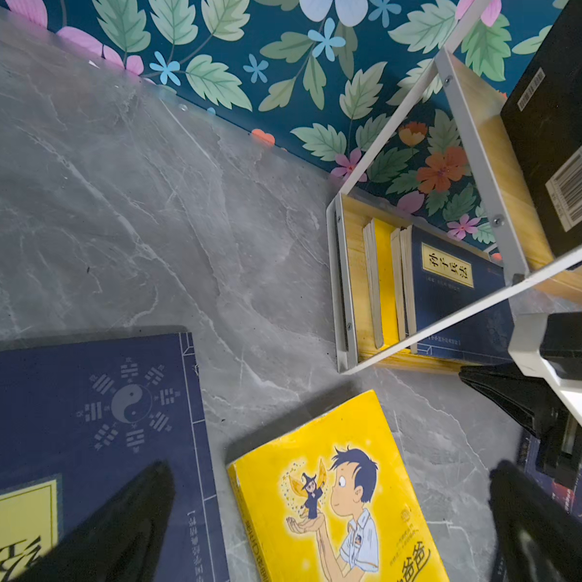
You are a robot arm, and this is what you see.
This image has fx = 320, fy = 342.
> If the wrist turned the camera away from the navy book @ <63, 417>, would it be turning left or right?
right
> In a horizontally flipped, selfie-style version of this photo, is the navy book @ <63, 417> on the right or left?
right
